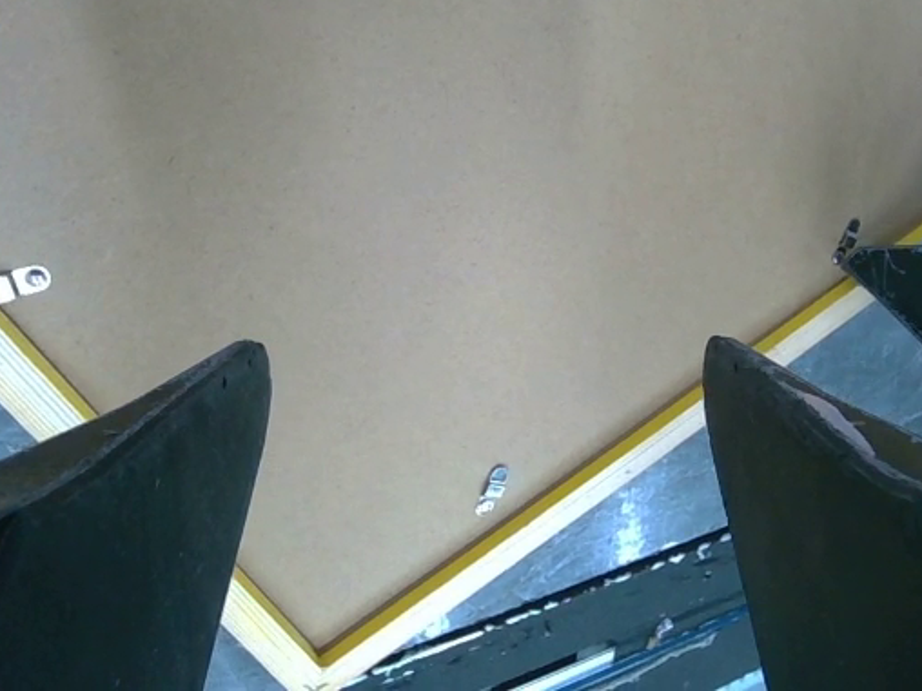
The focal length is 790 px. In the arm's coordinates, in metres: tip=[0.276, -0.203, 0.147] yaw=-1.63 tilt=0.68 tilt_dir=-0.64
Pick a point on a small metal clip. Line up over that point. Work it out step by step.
Small metal clip: at (24, 282)
Going straight down, the gripper lands at: (323, 195)
Offset right in the picture ≈ -0.094 m
Offset up in the picture ≈ -0.018 m
Picture right, in the arm's axes = (cos(yaw), sin(yaw)) = (cos(-1.63), sin(-1.63)) = (-0.059, -0.998)
Picture up, in the arm's axes = (-sin(yaw), cos(yaw)) = (0.998, -0.059)
Move = offset right × picture right + offset up × picture up = -0.094 × (-0.059, -0.998) + (-0.018) × (0.998, -0.059) = (-0.012, 0.095) m
Goal = tip + move = (0.276, -0.203) + (-0.012, 0.095) = (0.264, -0.108) m
Length of the move = √((-0.012)² + 0.095²) = 0.096 m
Lined up already (within 0.02 m)? 0.096 ≥ 0.02, so no
